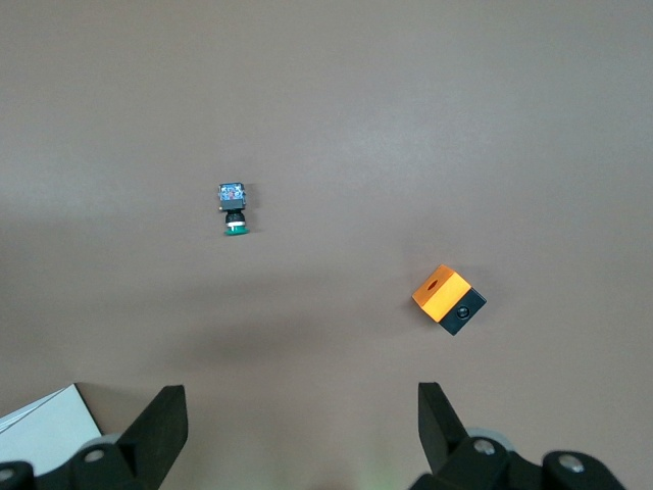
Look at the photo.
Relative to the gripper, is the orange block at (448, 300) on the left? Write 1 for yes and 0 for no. 0
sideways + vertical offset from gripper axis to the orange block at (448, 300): 187 mm to the right; 64 mm down
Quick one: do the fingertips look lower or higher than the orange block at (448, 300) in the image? lower
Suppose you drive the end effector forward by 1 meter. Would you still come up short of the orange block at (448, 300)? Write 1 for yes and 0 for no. 0
